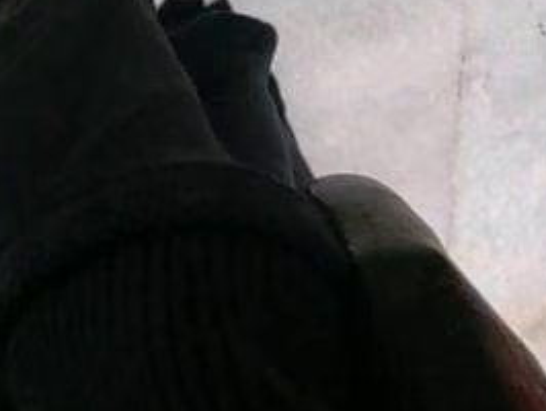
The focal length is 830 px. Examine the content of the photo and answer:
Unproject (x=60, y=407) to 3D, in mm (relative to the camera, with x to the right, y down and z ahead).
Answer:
(-15, 15, 60)

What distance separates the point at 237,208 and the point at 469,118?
60.2cm

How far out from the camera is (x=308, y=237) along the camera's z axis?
0.222 feet

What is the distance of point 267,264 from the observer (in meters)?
0.064

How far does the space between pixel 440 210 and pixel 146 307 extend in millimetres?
601

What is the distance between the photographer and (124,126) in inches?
2.92

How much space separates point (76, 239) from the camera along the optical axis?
6.3 centimetres

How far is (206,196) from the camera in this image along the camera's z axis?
0.211ft

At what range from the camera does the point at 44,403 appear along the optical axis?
0.060 meters

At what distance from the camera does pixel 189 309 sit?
0.060 m

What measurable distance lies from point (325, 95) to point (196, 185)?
563 millimetres

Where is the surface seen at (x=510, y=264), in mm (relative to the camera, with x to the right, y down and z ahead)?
(180, 45, 659)

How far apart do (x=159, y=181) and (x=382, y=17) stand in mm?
578

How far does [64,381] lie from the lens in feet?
0.197

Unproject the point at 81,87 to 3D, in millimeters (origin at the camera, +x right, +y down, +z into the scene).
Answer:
(-19, -12, 82)

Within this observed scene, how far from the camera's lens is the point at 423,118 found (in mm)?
641

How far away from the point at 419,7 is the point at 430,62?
42 millimetres
